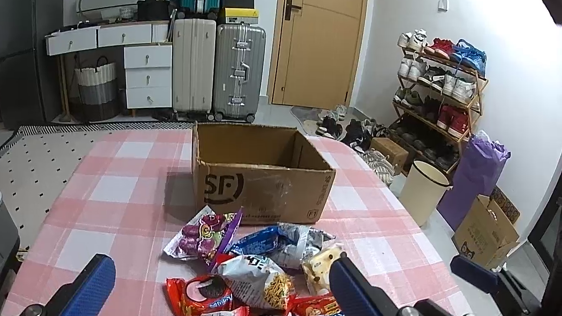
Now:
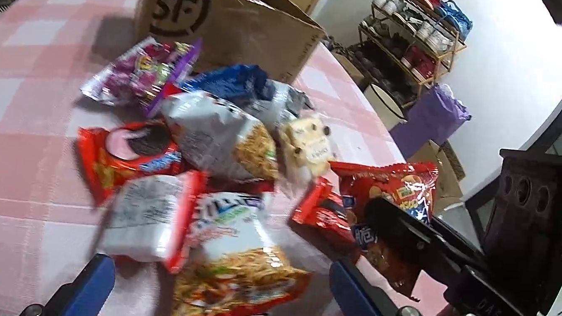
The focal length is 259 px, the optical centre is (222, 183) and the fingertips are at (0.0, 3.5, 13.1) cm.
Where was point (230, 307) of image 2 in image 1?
out of view
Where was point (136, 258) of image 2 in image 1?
out of view
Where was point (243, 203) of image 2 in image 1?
out of view
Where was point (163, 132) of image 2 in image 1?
[220, 281]
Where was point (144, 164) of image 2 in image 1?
[211, 303]
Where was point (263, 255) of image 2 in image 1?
out of view
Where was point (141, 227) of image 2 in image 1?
out of view
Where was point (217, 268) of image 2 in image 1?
out of view
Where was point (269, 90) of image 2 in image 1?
[294, 235]
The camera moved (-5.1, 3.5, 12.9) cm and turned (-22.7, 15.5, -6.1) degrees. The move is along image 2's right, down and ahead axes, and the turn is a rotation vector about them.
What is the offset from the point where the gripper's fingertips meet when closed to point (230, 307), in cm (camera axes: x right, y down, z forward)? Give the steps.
Match in image 1: out of view, so can't triangulate
Depth ≈ 15.3 cm
Right of the camera ≈ 0.5 cm
Down from the camera ≈ 8.0 cm
From the fingertips = (right, down, depth) − fingertips = (0.5, 8.0, 15.3) − (0.0, 3.5, 13.1) = (0.5, 4.5, 2.2) cm
Would the fingertips close on that exact spot? no
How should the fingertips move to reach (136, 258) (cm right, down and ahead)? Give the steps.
Match in image 1: out of view, so can't triangulate
Depth ≈ 15.8 cm
Right of the camera ≈ -5.7 cm
Down from the camera ≈ 4.9 cm
From the fingertips = (right, down, depth) − fingertips = (-5.7, 4.9, 15.8) − (0.0, 3.5, 13.1) = (-5.7, 1.4, 2.7) cm
Would the fingertips close on that exact spot? no
